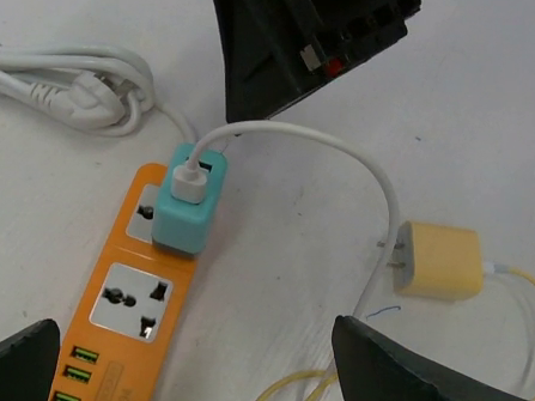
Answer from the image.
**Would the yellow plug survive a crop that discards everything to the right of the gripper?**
no

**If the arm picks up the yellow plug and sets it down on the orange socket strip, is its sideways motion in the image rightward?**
no

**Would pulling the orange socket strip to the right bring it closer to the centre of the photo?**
yes

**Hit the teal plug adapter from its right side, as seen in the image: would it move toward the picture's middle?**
no

